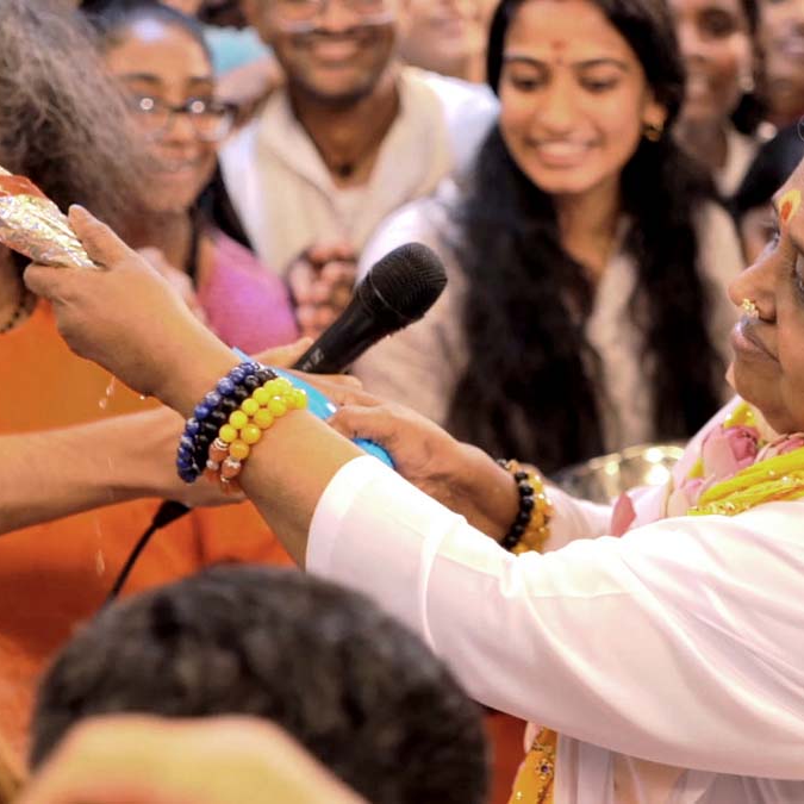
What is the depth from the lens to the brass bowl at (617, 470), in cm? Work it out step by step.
Opposite edges: (564, 491), (682, 444)
Real size across the view ~ 22.8 cm
Apparent size = sqrt((682 - 564)**2 + (491 - 444)**2) = 127 px
Focal length ~ 1780 px
Distance from the camera = focal length * real size / apparent size = 1780 * 22.8 / 127 = 319.6 cm
